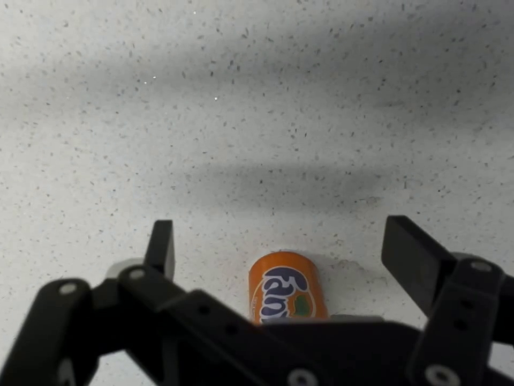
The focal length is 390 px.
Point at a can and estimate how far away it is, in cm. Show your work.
Pixel: (284, 287)
Opposite edges: (248, 288), (320, 283)
Size in pixels = √((320 − 248)² + (288 − 283)²) = 72 px
True size ≈ 5.5 cm
Distance from the camera = focal length × true size ÷ size in pixels = 390 × 5.5 ÷ 72 = 29.8 cm
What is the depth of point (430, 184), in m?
0.271
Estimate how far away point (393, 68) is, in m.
0.235
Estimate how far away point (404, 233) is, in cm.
14.1
